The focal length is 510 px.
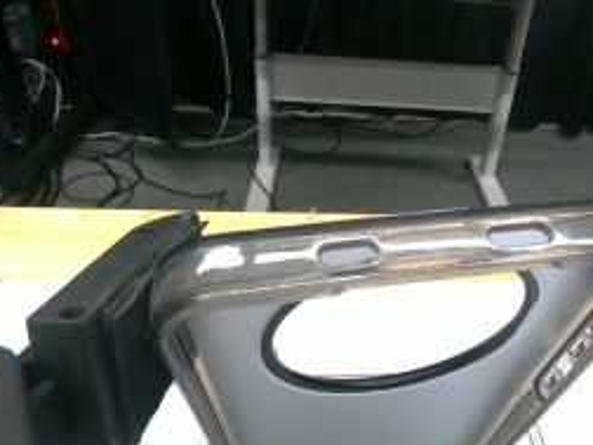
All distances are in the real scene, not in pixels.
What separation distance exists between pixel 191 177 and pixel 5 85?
23.75 inches

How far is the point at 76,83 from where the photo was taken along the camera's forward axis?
192.5 centimetres

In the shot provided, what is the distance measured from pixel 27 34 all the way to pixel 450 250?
6.497 feet

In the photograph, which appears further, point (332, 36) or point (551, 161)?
point (551, 161)

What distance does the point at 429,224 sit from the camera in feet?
0.233

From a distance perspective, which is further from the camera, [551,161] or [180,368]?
[551,161]

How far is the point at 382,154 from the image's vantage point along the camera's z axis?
191.2 cm

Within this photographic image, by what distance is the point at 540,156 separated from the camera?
1904 mm

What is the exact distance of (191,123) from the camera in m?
2.034

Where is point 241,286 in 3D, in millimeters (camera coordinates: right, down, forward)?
(-7, 8, 70)

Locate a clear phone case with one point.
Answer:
(389, 333)

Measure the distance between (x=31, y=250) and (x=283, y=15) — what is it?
136.9cm

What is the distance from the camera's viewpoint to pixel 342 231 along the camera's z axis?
7.2 centimetres

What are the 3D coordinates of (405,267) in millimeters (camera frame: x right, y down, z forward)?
(15, 6, 69)

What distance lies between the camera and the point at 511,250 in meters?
0.069

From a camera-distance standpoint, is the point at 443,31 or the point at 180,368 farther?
the point at 443,31

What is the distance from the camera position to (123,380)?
0.076 m

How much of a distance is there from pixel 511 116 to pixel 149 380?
220.8cm
